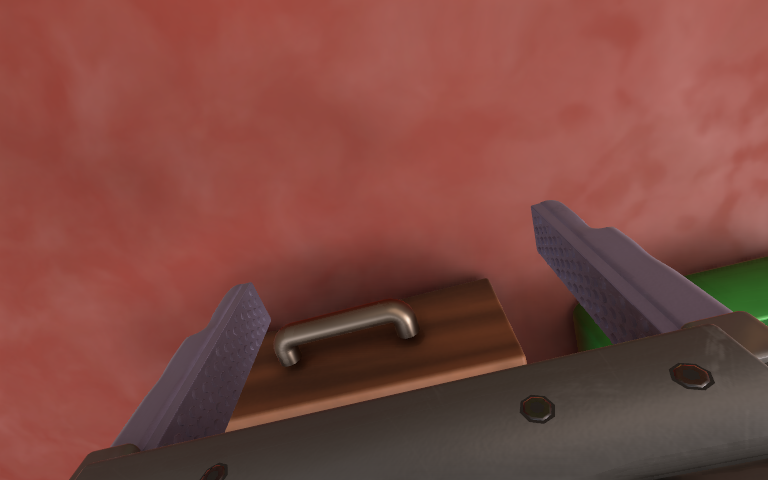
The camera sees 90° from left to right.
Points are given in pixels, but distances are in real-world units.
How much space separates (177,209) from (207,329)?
126 mm

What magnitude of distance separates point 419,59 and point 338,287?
0.14 meters

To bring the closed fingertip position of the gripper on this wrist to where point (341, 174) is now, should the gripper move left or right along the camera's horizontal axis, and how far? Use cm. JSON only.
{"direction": "left", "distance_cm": 2.7}

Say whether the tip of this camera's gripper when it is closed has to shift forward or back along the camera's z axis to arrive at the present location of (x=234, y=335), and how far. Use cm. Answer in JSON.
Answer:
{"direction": "back", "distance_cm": 2.0}

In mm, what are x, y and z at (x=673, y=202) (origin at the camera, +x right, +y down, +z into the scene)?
(161, -21, 214)

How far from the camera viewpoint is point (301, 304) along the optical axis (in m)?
0.25

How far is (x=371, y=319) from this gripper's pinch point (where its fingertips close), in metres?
0.04

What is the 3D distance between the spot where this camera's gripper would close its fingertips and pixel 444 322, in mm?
65

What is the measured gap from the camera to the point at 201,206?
0.739 ft

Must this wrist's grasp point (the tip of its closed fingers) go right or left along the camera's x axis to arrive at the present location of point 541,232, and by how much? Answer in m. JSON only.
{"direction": "right", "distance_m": 0.052}

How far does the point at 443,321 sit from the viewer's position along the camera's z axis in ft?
0.66

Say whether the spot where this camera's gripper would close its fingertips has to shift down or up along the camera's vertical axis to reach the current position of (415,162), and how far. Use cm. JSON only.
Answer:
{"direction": "up", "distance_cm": 5.3}

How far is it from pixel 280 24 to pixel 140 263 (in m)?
0.17

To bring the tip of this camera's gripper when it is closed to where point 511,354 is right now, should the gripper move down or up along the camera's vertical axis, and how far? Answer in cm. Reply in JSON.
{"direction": "down", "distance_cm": 3.9}

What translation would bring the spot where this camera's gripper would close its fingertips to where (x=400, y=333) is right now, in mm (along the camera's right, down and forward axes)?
(5, 36, 37)

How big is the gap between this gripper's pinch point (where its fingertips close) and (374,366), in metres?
0.06

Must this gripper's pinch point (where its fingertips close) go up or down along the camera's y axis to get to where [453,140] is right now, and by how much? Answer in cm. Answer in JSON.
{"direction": "up", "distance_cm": 6.4}

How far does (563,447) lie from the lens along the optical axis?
4.9 cm

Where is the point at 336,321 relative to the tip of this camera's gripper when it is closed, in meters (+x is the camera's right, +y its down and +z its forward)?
(-0.026, 0.030, 0.036)

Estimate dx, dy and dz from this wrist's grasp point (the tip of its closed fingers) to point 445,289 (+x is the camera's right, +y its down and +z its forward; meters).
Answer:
(0.034, 0.019, 0.079)
